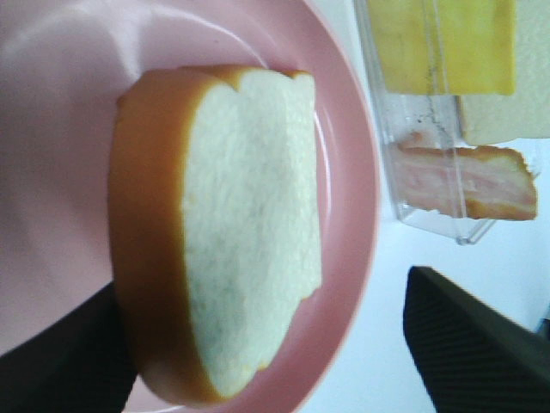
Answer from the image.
### Would telling the robot to swing its gripper rightward in the camera frame send it away from it or toward it, with respect to the bacon strip at x=499, y=191?
toward it

### If this photo were printed on thin paper and viewed from the back against a light, which side would the bacon strip at x=499, y=191 be on, left or right?
left

